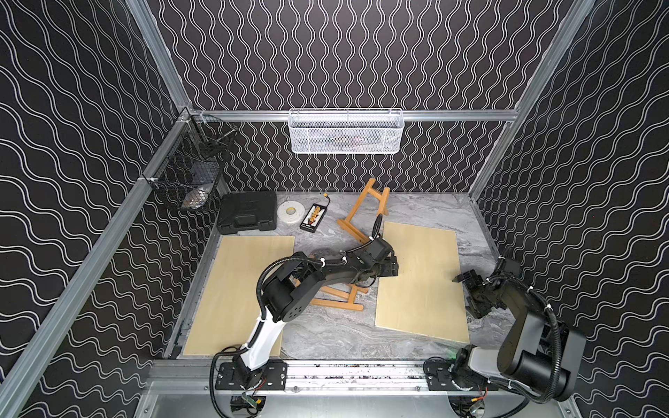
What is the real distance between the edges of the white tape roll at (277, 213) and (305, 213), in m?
0.125
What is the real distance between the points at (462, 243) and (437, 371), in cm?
50.3
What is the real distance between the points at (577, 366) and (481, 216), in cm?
88.4
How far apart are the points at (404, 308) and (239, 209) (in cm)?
75.3
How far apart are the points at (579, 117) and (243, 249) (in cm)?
116.6
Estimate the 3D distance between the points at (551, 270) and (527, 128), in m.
0.504
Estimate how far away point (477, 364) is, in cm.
62.0
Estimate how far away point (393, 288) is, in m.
0.927
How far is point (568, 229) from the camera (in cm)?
73.8
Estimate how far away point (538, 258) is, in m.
0.855
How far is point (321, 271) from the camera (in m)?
0.581
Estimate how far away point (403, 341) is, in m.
0.828
